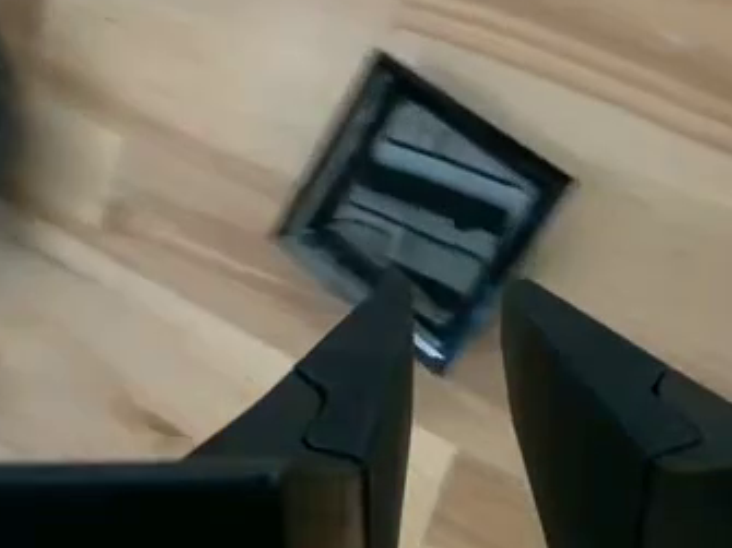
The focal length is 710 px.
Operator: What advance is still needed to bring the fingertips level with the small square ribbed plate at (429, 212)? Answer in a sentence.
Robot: Depth-wise, along the approach, the small square ribbed plate at (429, 212) lies in front of the fingers by 3.0 inches.
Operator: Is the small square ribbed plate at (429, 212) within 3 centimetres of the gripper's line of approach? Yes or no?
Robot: yes
